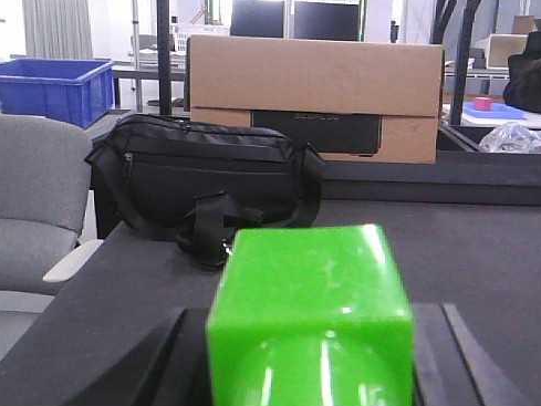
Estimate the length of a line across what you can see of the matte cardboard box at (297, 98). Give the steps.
Physical size ≈ 44.5 cm
Endpoints: (190, 94), (440, 104)
Size in the image = sqrt((440 - 190)^2 + (104 - 94)^2) = 250 px
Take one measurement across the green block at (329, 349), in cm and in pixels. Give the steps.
Physical size ≈ 3.1 cm
Endpoints: (209, 351), (412, 349)
Size in the image = sqrt((412 - 209)^2 + (351 - 349)^2) = 203 px
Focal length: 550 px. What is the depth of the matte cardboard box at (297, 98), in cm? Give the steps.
Depth = focal length * physical size / size in the image = 550 * 44.5 / 250 = 97.9 cm
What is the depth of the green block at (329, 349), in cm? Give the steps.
Depth = focal length * physical size / size in the image = 550 * 3.1 / 203 = 8.4 cm
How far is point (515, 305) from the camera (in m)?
0.639
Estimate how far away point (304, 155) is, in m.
0.860
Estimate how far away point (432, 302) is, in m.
0.637
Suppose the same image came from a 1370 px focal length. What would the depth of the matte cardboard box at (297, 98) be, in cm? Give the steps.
Depth = focal length * physical size / size in the image = 1370 * 44.5 / 250 = 243.9 cm
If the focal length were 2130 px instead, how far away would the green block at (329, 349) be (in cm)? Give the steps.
Depth = focal length * physical size / size in the image = 2130 * 3.1 / 203 = 32.5 cm
